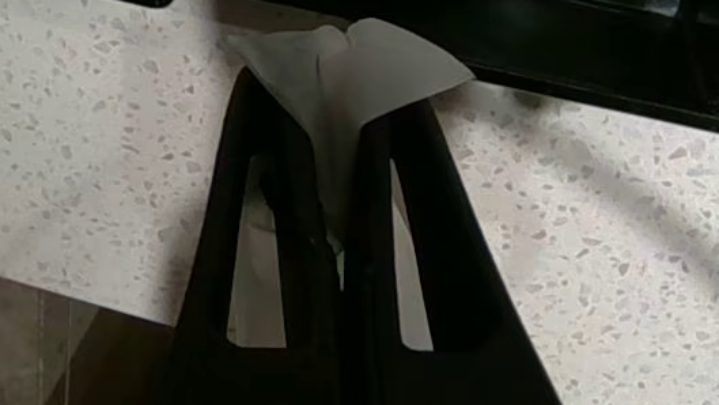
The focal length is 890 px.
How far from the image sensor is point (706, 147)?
25.5 centimetres

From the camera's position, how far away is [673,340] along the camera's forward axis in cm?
29.2

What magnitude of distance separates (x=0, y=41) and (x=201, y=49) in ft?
0.22

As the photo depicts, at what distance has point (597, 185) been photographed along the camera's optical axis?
0.27 metres

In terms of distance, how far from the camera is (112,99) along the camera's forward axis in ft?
0.89

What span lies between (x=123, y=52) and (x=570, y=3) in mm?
130

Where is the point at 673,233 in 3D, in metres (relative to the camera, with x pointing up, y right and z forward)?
(-0.008, 0.089, 0.270)

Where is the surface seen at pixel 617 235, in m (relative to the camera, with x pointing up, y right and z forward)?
(-0.009, 0.074, 0.274)

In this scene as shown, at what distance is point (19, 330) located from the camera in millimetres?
711

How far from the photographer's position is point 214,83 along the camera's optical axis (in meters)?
0.26

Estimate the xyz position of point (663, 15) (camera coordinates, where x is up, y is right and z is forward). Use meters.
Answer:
(0.046, 0.073, 0.222)

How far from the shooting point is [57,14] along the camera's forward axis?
25.7 cm

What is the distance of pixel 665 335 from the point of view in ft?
0.95

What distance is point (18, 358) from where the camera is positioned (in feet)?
2.39

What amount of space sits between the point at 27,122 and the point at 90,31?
44 millimetres
